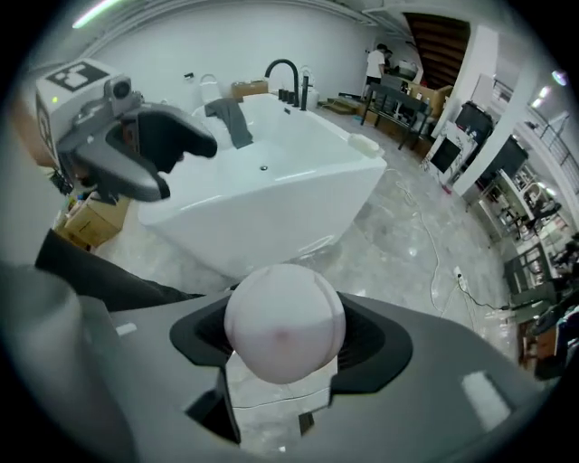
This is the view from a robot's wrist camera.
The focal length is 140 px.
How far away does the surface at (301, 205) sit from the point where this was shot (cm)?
37.2 cm
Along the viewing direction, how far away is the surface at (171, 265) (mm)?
693 mm
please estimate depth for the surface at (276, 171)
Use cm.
100.3 cm
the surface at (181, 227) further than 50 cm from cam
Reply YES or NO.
NO
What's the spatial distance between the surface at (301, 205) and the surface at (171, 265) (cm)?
90.9 cm
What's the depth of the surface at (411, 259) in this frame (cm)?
75.8 cm
